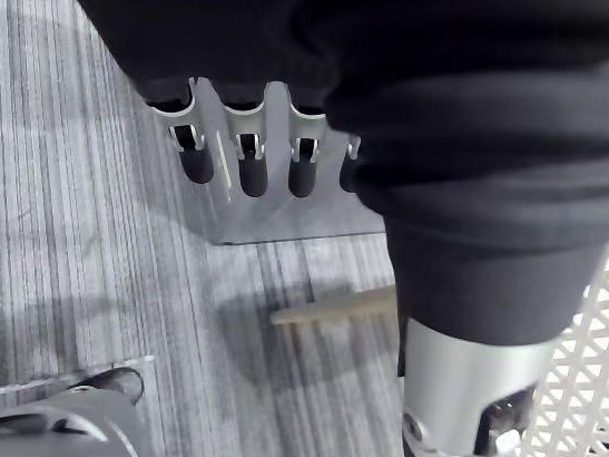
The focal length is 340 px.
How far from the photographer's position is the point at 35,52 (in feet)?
1.886

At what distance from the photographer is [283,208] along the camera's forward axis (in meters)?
0.559

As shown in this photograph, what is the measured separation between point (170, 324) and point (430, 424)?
20.12 inches

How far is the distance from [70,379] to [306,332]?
1.163ft

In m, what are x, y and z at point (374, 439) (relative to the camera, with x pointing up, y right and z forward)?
(-0.387, 0.128, 0.598)

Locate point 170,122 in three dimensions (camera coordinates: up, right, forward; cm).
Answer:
(3.9, -4.9, 12.6)

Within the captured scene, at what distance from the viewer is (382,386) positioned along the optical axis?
637 millimetres

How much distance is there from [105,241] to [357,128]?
0.567 meters

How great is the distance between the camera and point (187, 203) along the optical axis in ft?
1.954

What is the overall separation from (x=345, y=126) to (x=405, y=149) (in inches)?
0.49

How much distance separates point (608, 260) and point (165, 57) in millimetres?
225

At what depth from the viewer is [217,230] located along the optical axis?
0.601m

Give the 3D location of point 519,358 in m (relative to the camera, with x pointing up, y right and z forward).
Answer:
(-0.030, 0.049, 0.074)

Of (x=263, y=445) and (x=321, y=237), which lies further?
(x=321, y=237)

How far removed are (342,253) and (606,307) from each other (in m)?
0.525

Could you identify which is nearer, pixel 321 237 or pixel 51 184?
pixel 51 184

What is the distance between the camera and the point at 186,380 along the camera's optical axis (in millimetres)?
514

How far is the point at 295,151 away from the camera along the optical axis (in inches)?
6.00

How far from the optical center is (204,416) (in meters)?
0.508

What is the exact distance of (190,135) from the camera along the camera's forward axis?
0.141 meters

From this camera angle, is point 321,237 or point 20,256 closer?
point 20,256
